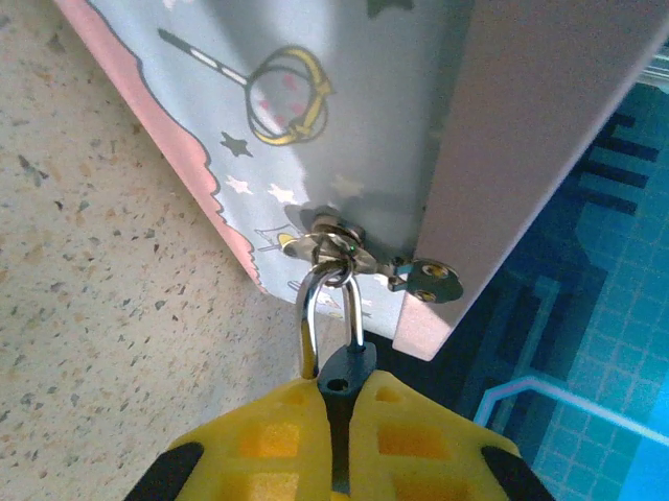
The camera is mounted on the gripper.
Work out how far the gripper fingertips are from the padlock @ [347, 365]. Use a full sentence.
The padlock @ [347, 365] is located 0.3 inches from the end effector's fingertips.

